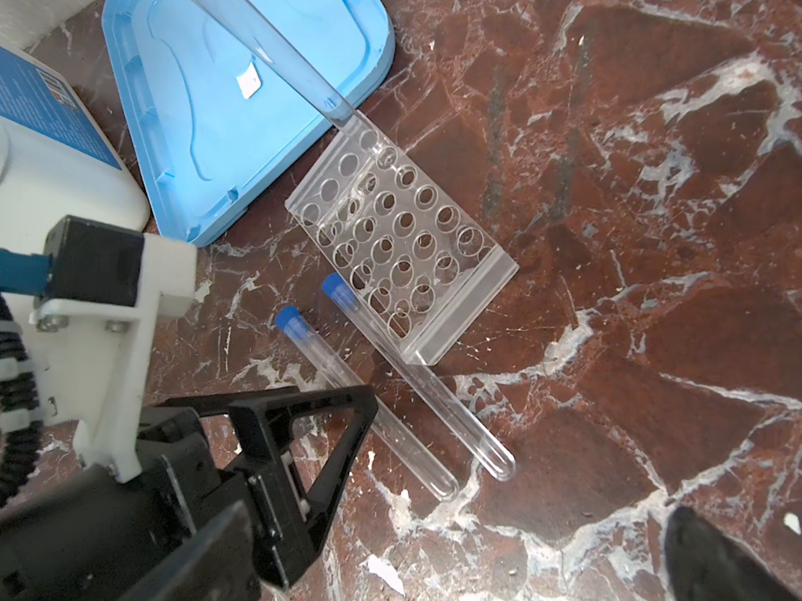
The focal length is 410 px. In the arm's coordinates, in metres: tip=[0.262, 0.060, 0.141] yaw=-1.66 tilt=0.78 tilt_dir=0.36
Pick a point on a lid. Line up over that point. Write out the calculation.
Lid: pixel (221, 124)
Where the gripper would land: (550, 445)
Gap right in the image ~ -0.260 m
Gap up in the image ~ 0.234 m
Image right, in the arm's axes = (cos(yaw), sin(yaw)) = (cos(-1.66), sin(-1.66)) = (-0.089, -0.996)
Image up, in the arm's axes = (-sin(yaw), cos(yaw)) = (0.996, -0.089)
Move = gap right * image right + gap up * image up = -0.260 * (-0.089, -0.996) + 0.234 * (0.996, -0.089) = (0.256, 0.238) m
Target = tip + move = (0.262, 0.060) + (0.256, 0.238) = (0.518, 0.298) m
Length of the move = sqrt(0.256**2 + 0.238**2) = 0.350 m
Already lined up (within 0.02 m)? 0.350 >= 0.02, so no
